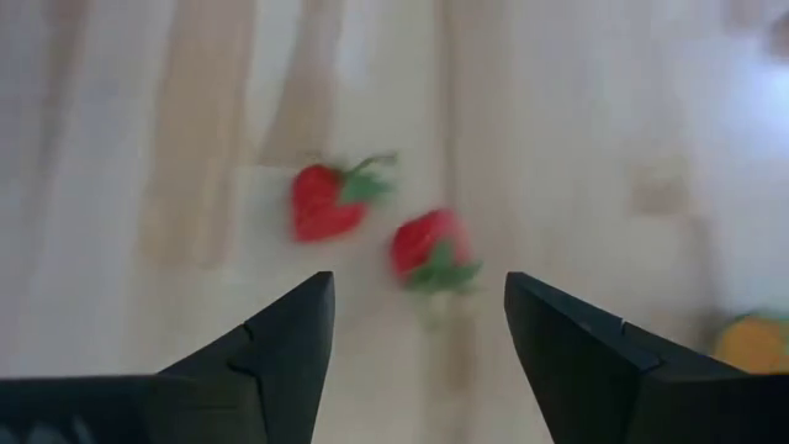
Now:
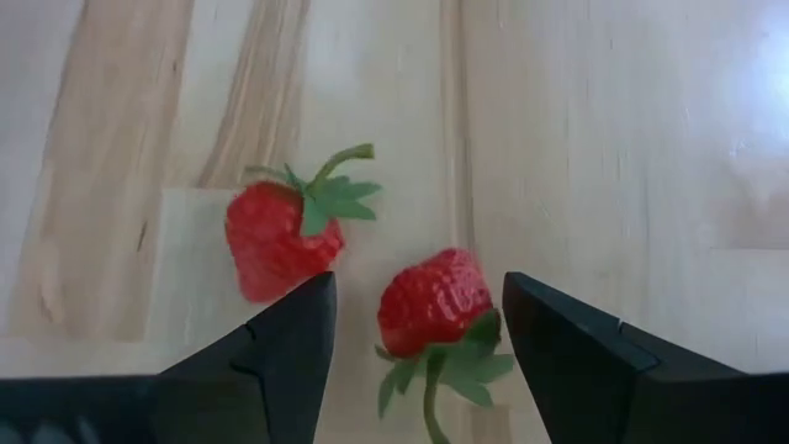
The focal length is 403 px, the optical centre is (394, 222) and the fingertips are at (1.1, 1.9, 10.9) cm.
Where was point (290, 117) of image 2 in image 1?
[327, 110]
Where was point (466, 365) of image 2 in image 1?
[448, 285]
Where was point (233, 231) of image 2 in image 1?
[293, 198]
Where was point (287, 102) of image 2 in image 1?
[325, 100]
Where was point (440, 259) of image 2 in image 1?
[432, 217]
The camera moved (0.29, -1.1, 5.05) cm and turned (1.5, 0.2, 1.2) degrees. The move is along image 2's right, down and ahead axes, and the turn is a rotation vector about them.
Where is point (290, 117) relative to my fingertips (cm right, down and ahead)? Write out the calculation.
Match in image 1: (327, 110)
Lens distortion: small
Corrected for the turn = (327, 110) rotated by (-1.5, -0.2, -1.2) degrees = (324, 123)
Shift in x = 324 - 290 = 34 px
Pixels from centre = 324 - 394 = -70 px
Depth = (focal length * move right - pixels from centre * move ahead) / shift = (403 * 0.29 - (-70) * 5.05) / 34 = (116.87 - (-353.5)) / 34 = 470.37 / 34 = 13.8 cm
Right of the camera = (x - centre x) * depth / focal length = (290 - 394) * 13.8 / 403 = -3.6 cm
Down from the camera = (y - centre y) * depth / focal length = (117 - 222) * 13.8 / 403 = -3.6 cm
From the fingertips = (right, down, depth) - fingertips = (-3.6, -3.6, 13.8) - (1.1, 1.9, 10.9) = (-4.7, -5.5, 2.9) cm
Between the fingers? no
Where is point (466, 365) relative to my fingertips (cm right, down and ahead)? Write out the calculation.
Match in image 1: (448, 285)
Lens distortion: small
Corrected for the turn = (448, 285) rotated by (-1.5, -0.2, -1.2) degrees = (448, 295)
Shift in y = 295 - 365 = -70 px
Pixels from centre = 295 - 222 = 73 px
Depth = (focal length * move down - pixels from centre * move ahead) / shift = (403 * (-1.1) - 73 * 5.05) / (-70) = (-443.3 - 368.65) / (-70) = -811.95 / (-70) = 11.6 cm
Right of the camera = (x - centre x) * depth / focal length = (466 - 394) * 11.6 / 403 = 2.1 cm
Down from the camera = (y - centre y) * depth / focal length = (365 - 222) * 11.6 / 403 = 4.1 cm
From the fingertips = (right, down, depth) - fingertips = (2.1, 4.1, 11.6) - (1.1, 1.9, 10.9) = (1.0, 2.2, 0.7) cm
Between the fingers? no
